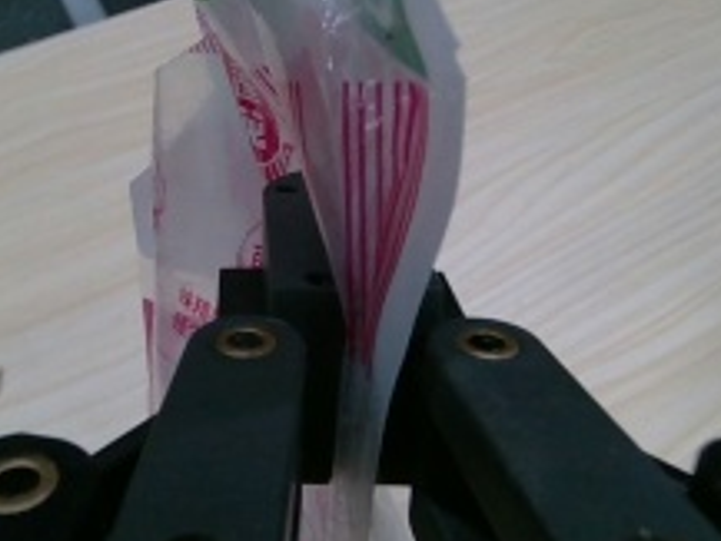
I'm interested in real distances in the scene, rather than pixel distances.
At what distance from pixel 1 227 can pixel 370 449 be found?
315 millimetres

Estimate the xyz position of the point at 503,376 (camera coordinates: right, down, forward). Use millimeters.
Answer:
(14, 10, 74)

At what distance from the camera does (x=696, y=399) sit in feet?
1.03

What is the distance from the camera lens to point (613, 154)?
39.2 cm

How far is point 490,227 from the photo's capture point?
35.9 cm

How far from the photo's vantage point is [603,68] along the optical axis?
0.43m

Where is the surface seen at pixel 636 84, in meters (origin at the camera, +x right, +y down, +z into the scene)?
(0.155, -0.106, 0.425)

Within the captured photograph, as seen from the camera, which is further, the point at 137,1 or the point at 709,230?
the point at 137,1

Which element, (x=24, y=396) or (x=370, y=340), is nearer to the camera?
(x=370, y=340)

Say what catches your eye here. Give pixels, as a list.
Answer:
- pouch (327, 68)

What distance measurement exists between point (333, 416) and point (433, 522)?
0.053 ft

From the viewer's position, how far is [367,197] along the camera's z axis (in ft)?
0.26

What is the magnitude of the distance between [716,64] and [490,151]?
15.7 cm

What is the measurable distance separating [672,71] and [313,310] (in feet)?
1.35

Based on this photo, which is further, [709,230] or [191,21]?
[191,21]

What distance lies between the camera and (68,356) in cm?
30.3

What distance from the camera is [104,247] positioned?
33.7cm

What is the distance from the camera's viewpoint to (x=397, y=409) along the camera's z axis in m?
0.09
